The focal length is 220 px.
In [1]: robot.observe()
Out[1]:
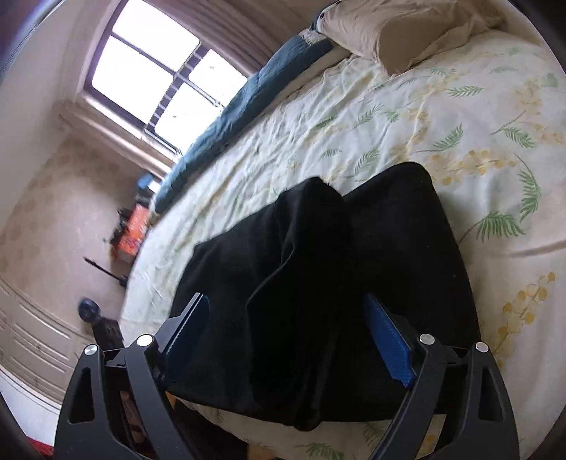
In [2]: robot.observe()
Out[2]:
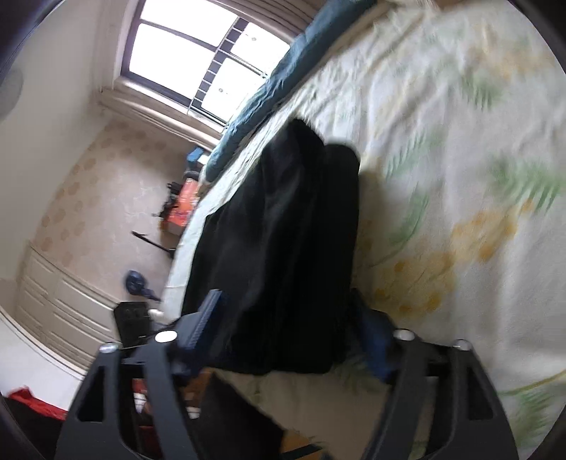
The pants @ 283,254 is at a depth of 13 cm.
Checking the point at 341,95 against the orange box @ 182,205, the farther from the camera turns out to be the orange box @ 182,205.
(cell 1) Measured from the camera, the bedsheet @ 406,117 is 21 cm away.
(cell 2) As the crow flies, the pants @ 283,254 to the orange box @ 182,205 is 218 cm.
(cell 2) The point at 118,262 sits 178 cm from the camera.
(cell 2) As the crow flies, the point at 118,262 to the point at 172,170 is 127 cm.
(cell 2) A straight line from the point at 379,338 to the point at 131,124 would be 323 cm long.
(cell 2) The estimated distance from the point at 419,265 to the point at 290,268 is 7 cm.
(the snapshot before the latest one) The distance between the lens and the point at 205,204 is 59 cm.
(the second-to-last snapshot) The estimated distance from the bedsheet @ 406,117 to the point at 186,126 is 219 cm.
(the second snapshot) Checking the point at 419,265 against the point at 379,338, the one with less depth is the point at 379,338.
